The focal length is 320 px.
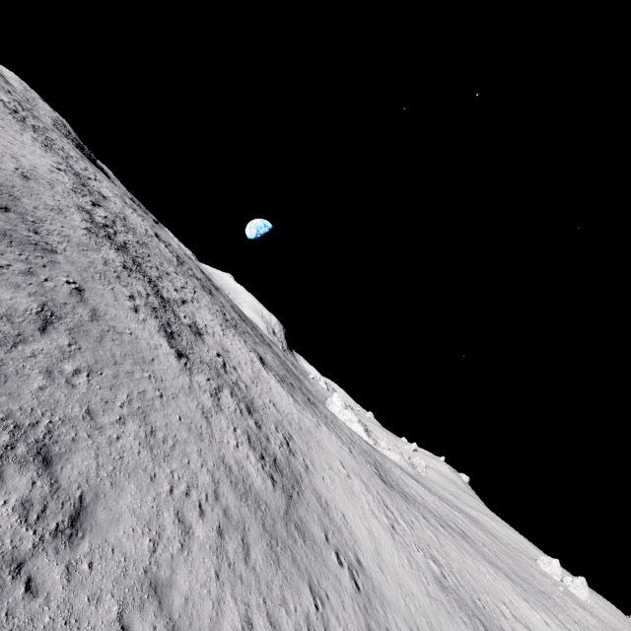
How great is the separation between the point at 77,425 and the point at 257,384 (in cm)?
1933

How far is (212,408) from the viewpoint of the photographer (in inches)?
662

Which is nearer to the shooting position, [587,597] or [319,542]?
[319,542]

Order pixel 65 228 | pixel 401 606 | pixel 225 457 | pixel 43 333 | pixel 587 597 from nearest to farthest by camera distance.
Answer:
pixel 43 333 → pixel 225 457 → pixel 401 606 → pixel 65 228 → pixel 587 597

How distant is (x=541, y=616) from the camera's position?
28625 mm

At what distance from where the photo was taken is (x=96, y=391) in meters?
10.8

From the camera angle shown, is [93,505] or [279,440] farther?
[279,440]

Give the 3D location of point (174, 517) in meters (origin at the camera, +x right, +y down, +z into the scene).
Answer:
(-4.23, 6.03, 9.44)

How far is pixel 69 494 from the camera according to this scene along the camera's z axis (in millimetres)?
7484

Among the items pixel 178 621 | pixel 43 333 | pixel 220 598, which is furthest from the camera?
pixel 43 333

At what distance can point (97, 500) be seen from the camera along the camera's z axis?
7.92 m

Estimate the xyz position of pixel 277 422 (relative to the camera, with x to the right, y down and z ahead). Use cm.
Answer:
(-284, 800, 2359)

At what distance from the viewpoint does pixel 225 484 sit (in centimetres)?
1261

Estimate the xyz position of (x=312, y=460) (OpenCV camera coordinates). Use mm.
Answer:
(-247, 10414, 22594)

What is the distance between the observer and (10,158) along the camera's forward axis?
21.3 metres

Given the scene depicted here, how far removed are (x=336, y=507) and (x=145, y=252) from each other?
1207 inches

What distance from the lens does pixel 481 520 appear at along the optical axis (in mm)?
59906

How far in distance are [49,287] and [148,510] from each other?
10.2m

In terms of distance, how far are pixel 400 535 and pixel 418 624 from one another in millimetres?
8121

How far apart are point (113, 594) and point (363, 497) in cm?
2125

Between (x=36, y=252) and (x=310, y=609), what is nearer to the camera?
(x=310, y=609)

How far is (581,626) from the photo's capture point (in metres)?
33.1

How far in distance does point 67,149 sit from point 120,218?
24533 mm
